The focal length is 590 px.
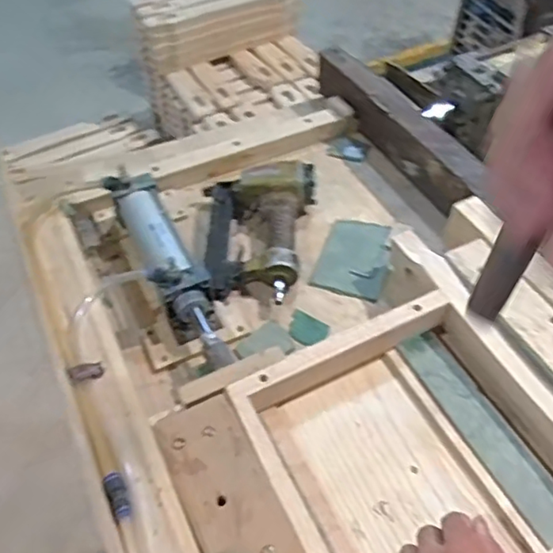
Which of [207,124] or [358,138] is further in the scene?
[207,124]

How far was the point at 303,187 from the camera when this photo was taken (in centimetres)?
81.1

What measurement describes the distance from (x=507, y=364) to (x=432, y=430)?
105 mm

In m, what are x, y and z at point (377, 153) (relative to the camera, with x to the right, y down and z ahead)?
(0.160, -0.195, 0.938)

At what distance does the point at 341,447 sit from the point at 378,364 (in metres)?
0.110

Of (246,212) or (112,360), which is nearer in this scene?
(112,360)

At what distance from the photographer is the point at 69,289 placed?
668 mm

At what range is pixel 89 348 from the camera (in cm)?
61.6

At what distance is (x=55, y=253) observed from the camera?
0.700 m

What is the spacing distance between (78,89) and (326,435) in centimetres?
227.0

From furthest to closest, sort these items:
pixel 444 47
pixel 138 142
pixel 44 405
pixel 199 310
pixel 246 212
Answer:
1. pixel 444 47
2. pixel 138 142
3. pixel 246 212
4. pixel 199 310
5. pixel 44 405

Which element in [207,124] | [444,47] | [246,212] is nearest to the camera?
[246,212]

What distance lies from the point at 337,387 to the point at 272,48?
1406 mm

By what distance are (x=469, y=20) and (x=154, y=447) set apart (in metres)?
2.017

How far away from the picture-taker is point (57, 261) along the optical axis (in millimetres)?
689

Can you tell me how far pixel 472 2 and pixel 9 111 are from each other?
6.000ft

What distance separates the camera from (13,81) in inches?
96.36

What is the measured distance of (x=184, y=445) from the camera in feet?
1.842

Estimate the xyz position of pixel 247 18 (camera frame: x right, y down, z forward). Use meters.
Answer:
(-0.086, -0.763, 1.754)

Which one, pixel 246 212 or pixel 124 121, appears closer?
pixel 246 212

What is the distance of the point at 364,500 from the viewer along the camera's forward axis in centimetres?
57.7

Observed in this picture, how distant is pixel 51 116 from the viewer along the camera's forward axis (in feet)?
8.017

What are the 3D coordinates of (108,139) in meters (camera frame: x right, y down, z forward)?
(-0.514, -0.420, 1.812)
